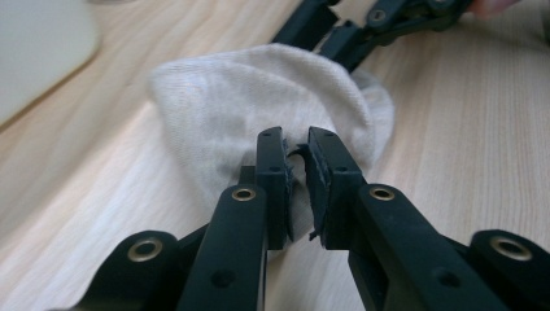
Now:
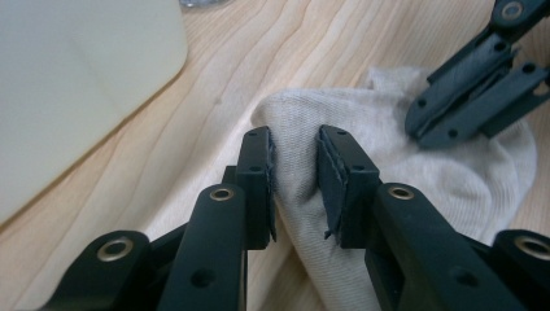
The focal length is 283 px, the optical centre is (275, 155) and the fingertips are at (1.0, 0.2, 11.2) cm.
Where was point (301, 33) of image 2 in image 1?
[211, 21]
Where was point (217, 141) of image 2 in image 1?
[128, 117]
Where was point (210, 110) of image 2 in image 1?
[122, 91]
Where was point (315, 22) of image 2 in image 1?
[225, 12]
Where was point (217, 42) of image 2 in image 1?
[131, 30]
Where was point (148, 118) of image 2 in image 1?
[61, 99]
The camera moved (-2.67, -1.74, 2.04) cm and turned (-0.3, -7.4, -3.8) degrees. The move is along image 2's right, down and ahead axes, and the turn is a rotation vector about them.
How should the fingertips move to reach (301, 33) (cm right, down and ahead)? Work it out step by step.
Same point in image 1: (211, 21)
Lens distortion: small
Without the rotation = (211, 21) rotated by (0.3, 7.4, 3.8) degrees = (257, 19)
Parallax in x = 257 − 301 = -44 px
Pixels from centre = 257 − 275 = -18 px
Depth = (focal length × move right − pixels from centre × move ahead) ÷ parallax = (283 × (-2.67) − (-18) × 2.04) ÷ (-44) = (-755.61 − (-36.72)) ÷ (-44) = -718.89 ÷ (-44) = 16.3 cm
Right of the camera = (x − centre x) × depth ÷ focal length = (301 − 275) × 16.3 ÷ 283 = 1.5 cm
Down from the camera = (y − centre y) × depth ÷ focal length = (33 − 155) × 16.3 ÷ 283 = -7.0 cm
Offset = (right, down, depth) − fingertips = (1.5, -7.0, 16.3) − (1.0, 0.2, 11.2) = (0.5, -7.2, 5.1) cm
Between the fingers? no
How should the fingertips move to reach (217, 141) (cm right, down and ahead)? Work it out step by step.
Same point in image 1: (128, 117)
Lens distortion: small
Without the rotation = (128, 117) rotated by (0.3, 7.4, 3.8) degrees = (174, 110)
Parallax in x = 174 − 217 = -43 px
Pixels from centre = 174 − 275 = -101 px
Depth = (focal length × move right − pixels from centre × move ahead) ÷ parallax = (283 × (-2.67) − (-101) × 2.04) ÷ (-43) = (-755.61 − (-206.04)) ÷ (-43) = -549.57 ÷ (-43) = 12.8 cm
Right of the camera = (x − centre x) × depth ÷ focal length = (217 − 275) × 12.8 ÷ 283 = -2.6 cm
Down from the camera = (y − centre y) × depth ÷ focal length = (141 − 155) × 12.8 ÷ 283 = -0.6 cm
Offset = (right, down, depth) − fingertips = (-2.6, -0.6, 12.8) − (1.0, 0.2, 11.2) = (-3.6, -0.8, 1.6) cm
Between the fingers? no
